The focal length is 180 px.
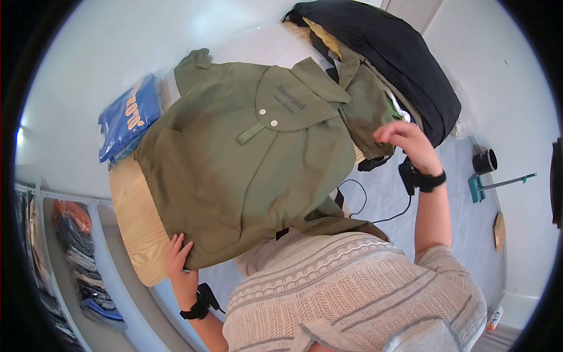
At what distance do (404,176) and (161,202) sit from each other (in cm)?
54.5

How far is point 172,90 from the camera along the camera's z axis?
40.4cm

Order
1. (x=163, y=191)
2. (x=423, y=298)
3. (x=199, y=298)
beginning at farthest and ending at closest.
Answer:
(x=163, y=191) > (x=199, y=298) > (x=423, y=298)

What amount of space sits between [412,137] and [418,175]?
0.269 feet

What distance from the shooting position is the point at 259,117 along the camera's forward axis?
1.252 feet

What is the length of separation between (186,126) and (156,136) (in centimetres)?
9.7

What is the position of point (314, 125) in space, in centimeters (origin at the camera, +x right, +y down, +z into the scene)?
(4.9, -12.1, 36.3)

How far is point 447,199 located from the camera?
0.256 m

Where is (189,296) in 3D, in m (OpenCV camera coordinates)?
(-0.206, 0.231, 0.270)

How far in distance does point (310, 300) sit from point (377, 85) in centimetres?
45.6

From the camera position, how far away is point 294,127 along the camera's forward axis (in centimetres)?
37.2

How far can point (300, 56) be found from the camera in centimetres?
42.1

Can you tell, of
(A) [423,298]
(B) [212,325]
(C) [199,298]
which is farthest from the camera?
(C) [199,298]

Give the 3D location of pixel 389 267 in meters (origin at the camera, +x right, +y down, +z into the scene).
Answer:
(0.119, 0.102, 0.177)

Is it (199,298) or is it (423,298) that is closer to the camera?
(423,298)

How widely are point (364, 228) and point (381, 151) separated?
0.563 ft

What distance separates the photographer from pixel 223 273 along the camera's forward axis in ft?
3.029

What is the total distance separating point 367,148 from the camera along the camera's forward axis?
36.6 centimetres

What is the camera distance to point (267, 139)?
0.376m

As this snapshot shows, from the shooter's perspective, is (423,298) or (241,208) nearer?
(423,298)

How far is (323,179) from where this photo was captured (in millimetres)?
329

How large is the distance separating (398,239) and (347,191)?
52.2 cm

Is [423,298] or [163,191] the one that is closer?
[423,298]
